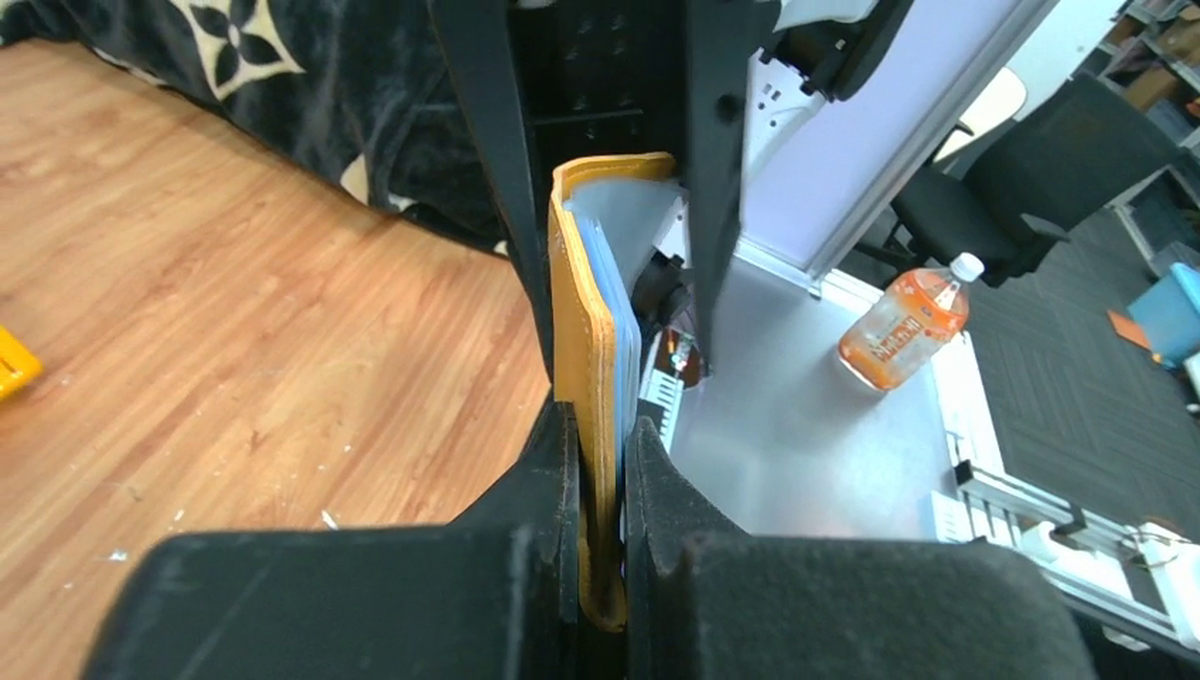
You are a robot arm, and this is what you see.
Prompt: If the leather near (585, 329) were turned to face toward the orange bottle near (914, 319), which way would it face in the image, left or right?
Response: Right

Prompt: Suppose the leather near (585, 329) gets towed away from the orange bottle near (914, 319). Which side of the leather near (585, 329) is at the back, left or right?
Response: Right

